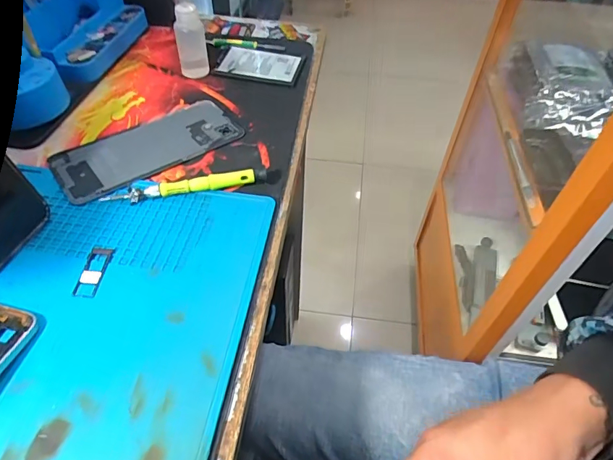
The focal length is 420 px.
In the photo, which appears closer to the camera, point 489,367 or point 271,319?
point 489,367

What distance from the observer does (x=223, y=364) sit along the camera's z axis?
10.12 inches

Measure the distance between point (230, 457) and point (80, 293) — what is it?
147mm

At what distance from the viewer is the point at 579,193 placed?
402 mm

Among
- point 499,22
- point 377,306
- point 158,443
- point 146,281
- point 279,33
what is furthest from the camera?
point 377,306

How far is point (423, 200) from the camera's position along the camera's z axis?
1.648 metres

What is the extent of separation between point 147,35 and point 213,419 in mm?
457

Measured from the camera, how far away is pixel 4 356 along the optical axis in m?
0.250

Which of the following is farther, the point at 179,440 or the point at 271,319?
the point at 271,319

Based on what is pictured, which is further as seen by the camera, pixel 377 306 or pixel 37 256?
pixel 377 306

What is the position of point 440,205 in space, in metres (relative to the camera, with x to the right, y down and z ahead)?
(0.310, -0.057, 0.982)

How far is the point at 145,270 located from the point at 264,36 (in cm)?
36.3

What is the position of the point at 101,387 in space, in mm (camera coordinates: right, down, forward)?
(-118, 91, 244)

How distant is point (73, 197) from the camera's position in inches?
13.40

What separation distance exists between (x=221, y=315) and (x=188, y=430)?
72 mm

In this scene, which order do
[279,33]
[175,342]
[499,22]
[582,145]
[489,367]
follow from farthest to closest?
[499,22] > [582,145] > [279,33] > [489,367] > [175,342]

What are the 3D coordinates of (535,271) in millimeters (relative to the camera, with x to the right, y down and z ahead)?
(259, 47, 479)

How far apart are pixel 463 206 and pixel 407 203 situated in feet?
2.684

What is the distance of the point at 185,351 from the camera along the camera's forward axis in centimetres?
26.1

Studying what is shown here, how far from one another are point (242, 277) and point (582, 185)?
1.077 feet

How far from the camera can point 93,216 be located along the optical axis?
32.9 cm

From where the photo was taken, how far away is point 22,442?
226 mm

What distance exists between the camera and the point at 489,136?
854 mm
